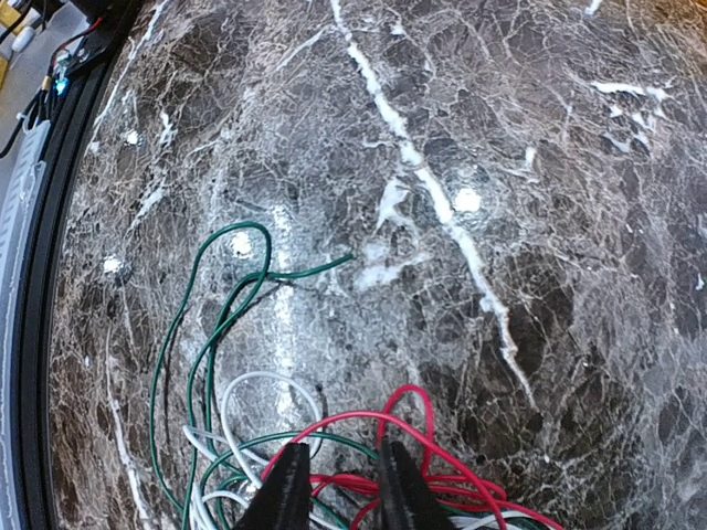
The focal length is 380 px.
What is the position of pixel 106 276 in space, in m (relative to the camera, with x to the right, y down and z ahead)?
(-0.124, 0.006, 0.172)

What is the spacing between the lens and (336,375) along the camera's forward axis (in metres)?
0.12

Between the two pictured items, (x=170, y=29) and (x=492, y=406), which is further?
(x=170, y=29)

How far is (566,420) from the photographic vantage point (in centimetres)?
9.9

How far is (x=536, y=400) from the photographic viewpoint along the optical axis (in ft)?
0.34

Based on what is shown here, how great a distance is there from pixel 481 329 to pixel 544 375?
0.086 ft

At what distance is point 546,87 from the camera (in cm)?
13.1

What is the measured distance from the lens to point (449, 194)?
131 millimetres

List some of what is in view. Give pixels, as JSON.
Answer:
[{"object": "red cable", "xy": [411, 389]}, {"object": "white cable", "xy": [260, 374]}, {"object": "green cable", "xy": [187, 294]}]

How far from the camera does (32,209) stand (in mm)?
217

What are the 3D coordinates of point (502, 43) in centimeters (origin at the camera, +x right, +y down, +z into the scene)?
(7.3, -10.2, 14.3)

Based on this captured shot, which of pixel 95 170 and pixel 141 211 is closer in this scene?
pixel 141 211

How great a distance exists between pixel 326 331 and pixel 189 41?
8.61 inches

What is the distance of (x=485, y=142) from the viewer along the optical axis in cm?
13.2

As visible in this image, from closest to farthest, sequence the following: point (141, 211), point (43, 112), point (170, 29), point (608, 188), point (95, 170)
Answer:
point (608, 188), point (141, 211), point (95, 170), point (170, 29), point (43, 112)

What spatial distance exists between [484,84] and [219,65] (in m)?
0.15

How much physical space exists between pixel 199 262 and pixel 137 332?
0.152 ft

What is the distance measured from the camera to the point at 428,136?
14.0 cm
